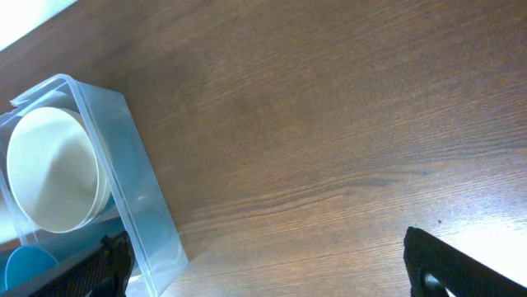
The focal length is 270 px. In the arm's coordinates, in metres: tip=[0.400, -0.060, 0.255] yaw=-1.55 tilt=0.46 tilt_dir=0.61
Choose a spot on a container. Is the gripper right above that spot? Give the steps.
Container: at (142, 211)
Spot straight below the gripper: (316, 165)
Offset right in the picture ≈ -0.220 m
Offset up in the picture ≈ -0.062 m
Picture right, in the arm's axes = (cos(yaw), sin(yaw)) = (cos(-1.55), sin(-1.55)) = (0.021, -1.000)
Picture up, in the arm's axes = (-sin(yaw), cos(yaw)) = (1.000, 0.021)
Move = offset right × picture right + offset up × picture up = -0.220 × (0.021, -1.000) + (-0.062) × (1.000, 0.021) = (-0.067, 0.219) m
Goal = tip + move = (0.400, -0.060) + (-0.067, 0.219) = (0.333, 0.159) m
Distance to move = √((-0.067)² + 0.219²) = 0.229 m
Lined up (within 0.02 m)? 0.229 ≥ 0.02, so no
